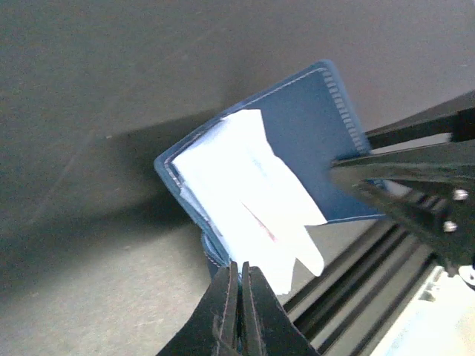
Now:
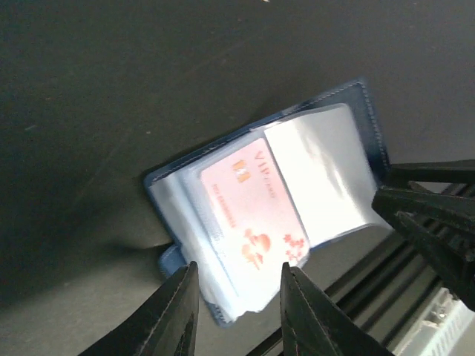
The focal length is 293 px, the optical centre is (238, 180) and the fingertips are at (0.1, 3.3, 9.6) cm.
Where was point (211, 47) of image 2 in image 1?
[169, 44]
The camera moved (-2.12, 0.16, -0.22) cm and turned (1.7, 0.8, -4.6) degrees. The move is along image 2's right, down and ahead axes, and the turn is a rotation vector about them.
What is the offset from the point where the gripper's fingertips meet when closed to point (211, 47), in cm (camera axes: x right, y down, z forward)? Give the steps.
In image 1: (169, 44)
Lens distortion: small
With the camera's turn undone = (169, 44) rotated by (-1.7, -0.8, 4.6) degrees = (176, 49)
Disparity in x = 176 - 211 = -35 px
Pixels from centre = 176 - 238 = -62 px
Depth = (focal length * move right - pixels from centre * move ahead) / disparity = (293 * (-2.12) - (-62) * (-0.22)) / (-35) = (-621.16 - 13.64) / (-35) = -634.8 / (-35) = 18.1 cm
Right of the camera = (x - centre x) * depth / focal length = (211 - 238) * 18.1 / 293 = -1.7 cm
Down from the camera = (y - centre y) * depth / focal length = (47 - 180) * 18.1 / 293 = -8.2 cm
Offset = (right, down, depth) - fingertips = (-1.7, -8.2, 18.1) - (0.1, 3.3, 9.6) = (-1.8, -11.5, 8.5) cm
Between the fingers? no
